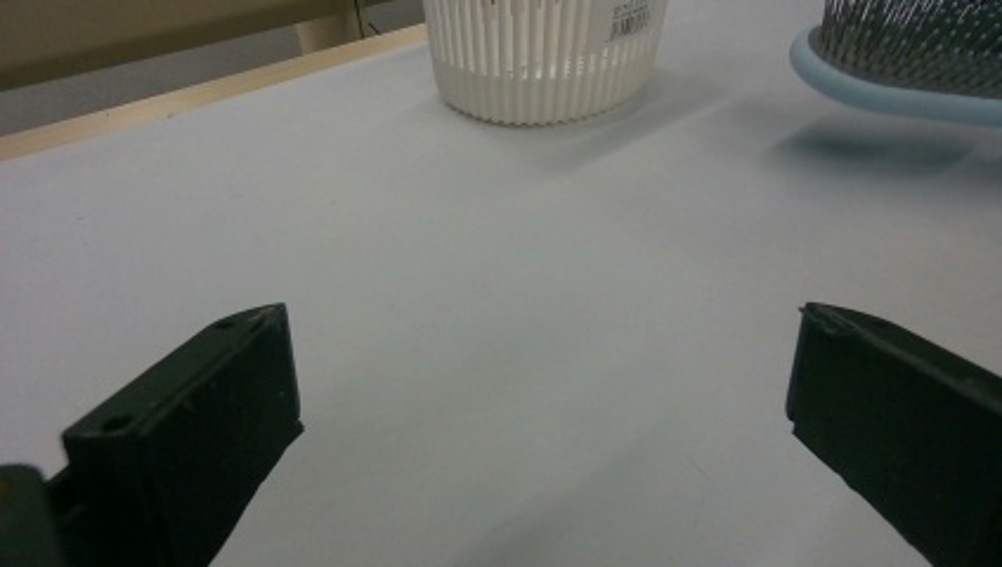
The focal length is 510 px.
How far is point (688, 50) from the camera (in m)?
0.401
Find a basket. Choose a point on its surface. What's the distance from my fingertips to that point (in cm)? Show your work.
Where the fingertips would meet: pixel (544, 317), depth ≈ 11.4 cm
Basket: pixel (544, 60), depth ≈ 28.0 cm
Forward = object depth - fingertip depth = 28.0 - 11.4 = 16.6 cm
Right of the fingertips ≈ 1.4 cm
Down from the fingertips ≈ -13.0 cm
Straight-line distance = √(forward² + right² + down²) = √(16.6² + 1.4² + (-13.0)²) = 21.1 cm
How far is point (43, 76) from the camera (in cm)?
136.4
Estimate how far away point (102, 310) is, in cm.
21.0
